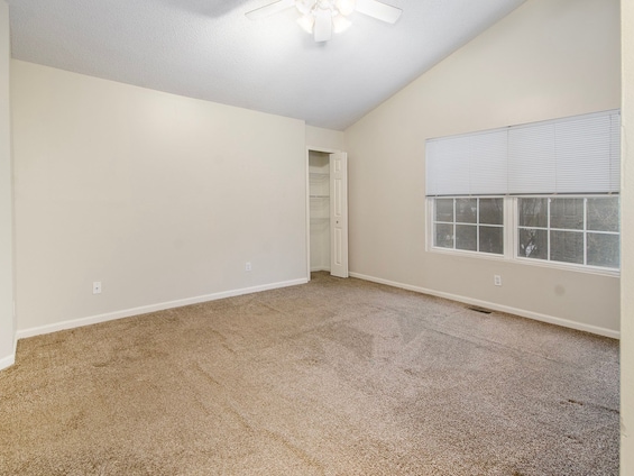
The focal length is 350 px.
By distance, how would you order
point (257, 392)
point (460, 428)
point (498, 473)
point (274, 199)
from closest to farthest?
point (498, 473) < point (460, 428) < point (257, 392) < point (274, 199)

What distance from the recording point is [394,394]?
7.35 feet

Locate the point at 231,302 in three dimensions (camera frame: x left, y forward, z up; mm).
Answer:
(1062, 4395, -805)

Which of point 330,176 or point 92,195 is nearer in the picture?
point 92,195

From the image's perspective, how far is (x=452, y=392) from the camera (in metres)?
2.26

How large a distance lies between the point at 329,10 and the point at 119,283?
3348 mm

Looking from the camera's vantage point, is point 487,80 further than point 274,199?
No

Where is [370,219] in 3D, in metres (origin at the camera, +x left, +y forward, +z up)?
(-0.84, 5.45, 0.29)

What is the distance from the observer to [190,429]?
1922 millimetres

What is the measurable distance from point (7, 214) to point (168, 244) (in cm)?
157

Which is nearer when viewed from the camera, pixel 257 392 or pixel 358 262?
pixel 257 392

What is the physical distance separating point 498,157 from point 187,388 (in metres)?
3.84

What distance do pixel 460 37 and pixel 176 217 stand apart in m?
3.87

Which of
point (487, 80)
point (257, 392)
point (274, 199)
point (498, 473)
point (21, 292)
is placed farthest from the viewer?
point (274, 199)

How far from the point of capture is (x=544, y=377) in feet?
8.00

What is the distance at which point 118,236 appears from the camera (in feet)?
12.4

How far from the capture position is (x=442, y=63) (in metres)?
4.32

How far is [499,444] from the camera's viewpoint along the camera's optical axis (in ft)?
5.78

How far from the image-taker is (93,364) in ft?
8.97

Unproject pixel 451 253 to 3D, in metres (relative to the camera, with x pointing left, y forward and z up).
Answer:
(-1.72, 4.43, -0.19)

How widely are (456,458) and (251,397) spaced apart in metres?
1.22

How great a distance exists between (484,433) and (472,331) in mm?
1614

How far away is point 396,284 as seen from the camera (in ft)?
16.7
